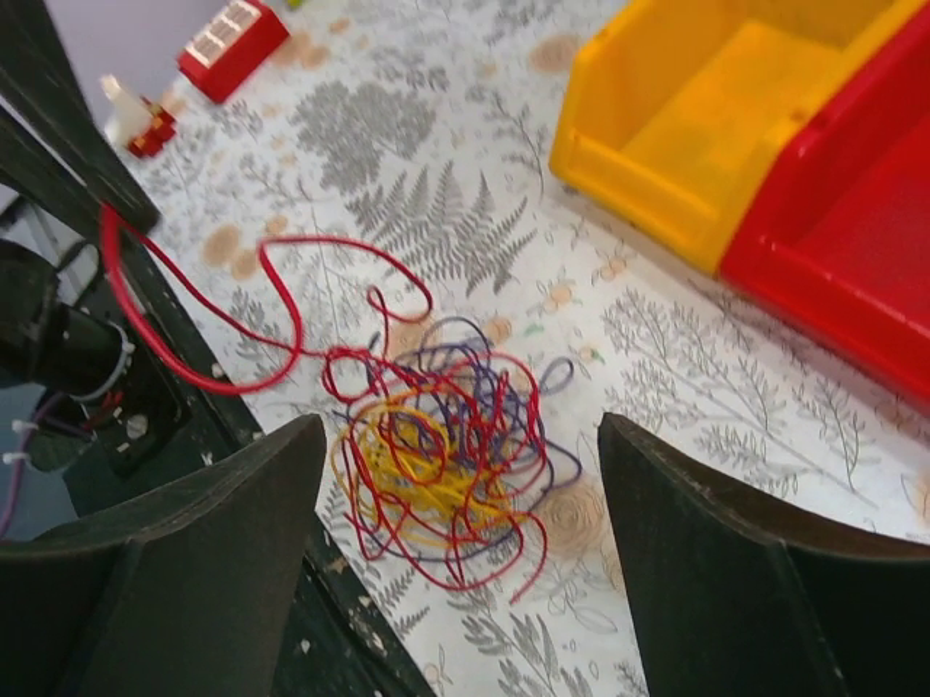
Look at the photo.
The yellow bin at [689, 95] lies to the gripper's right.
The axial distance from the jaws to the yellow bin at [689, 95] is 27.3 cm.
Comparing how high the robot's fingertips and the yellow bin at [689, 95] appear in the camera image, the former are lower.
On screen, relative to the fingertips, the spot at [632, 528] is lower.
